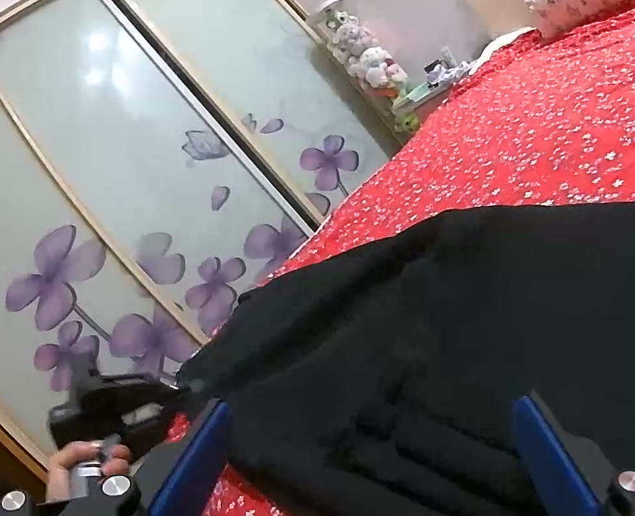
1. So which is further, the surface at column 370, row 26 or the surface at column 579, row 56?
surface at column 370, row 26
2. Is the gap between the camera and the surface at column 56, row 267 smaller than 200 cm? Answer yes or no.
yes
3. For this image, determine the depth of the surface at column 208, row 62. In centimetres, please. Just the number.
190
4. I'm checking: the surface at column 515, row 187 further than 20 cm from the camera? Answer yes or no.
yes
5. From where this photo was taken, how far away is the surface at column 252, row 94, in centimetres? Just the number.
199
